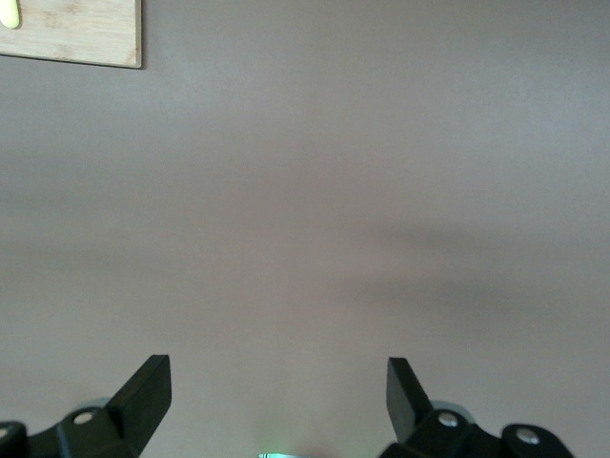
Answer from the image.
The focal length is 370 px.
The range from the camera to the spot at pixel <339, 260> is 57.1 centimetres.
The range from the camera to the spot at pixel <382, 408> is 63.9 centimetres.
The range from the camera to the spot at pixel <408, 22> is 48.7 centimetres.
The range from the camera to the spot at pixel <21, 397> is 63.9 centimetres.
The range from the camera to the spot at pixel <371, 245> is 56.5 centimetres.
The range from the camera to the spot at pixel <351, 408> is 63.9 centimetres.
